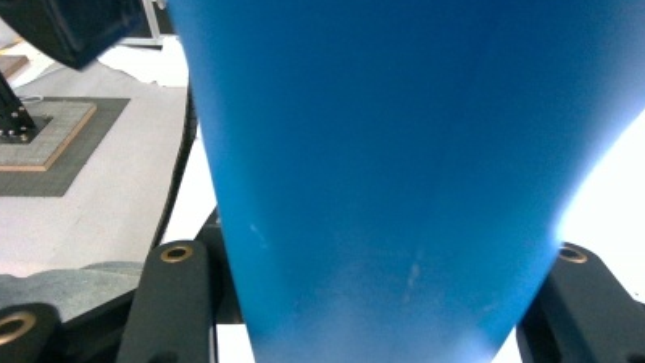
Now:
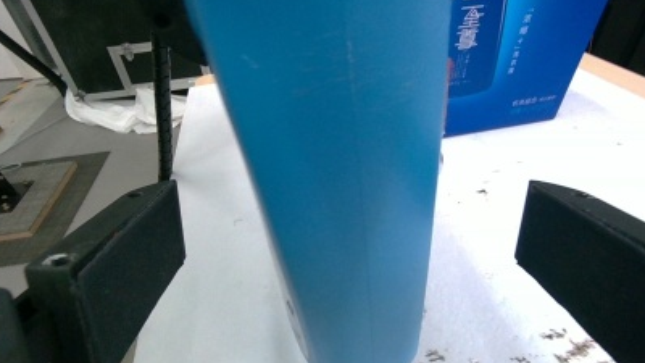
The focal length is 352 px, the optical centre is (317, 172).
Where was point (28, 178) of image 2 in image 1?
[48, 113]
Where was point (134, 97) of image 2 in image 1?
[161, 48]
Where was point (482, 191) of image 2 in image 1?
hidden
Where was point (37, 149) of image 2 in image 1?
[60, 85]
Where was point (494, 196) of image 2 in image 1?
hidden
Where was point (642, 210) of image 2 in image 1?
out of view
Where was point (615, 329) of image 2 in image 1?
on the gripper
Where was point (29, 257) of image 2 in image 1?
[40, 190]
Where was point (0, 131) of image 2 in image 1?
[26, 61]
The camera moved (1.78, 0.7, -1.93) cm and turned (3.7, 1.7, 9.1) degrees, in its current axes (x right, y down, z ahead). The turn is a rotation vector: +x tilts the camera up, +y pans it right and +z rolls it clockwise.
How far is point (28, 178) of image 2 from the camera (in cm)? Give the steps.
Same point in image 1: (48, 113)
Lens distortion: small
Corrected for the turn = (48, 113) rotated by (-3.7, -1.7, -9.1) degrees = (28, 180)
Parallax in y = 180 - 178 = 2 px, too small to triangulate
Depth ≈ 144.2 cm
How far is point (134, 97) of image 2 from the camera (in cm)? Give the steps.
Same point in image 1: (161, 48)
Lens distortion: small
Corrected for the turn = (161, 48) rotated by (-3.7, -1.7, -9.1) degrees = (135, 98)
Parallax in x = 135 - 134 = 1 px, too small to triangulate
Depth ≈ 192.1 cm
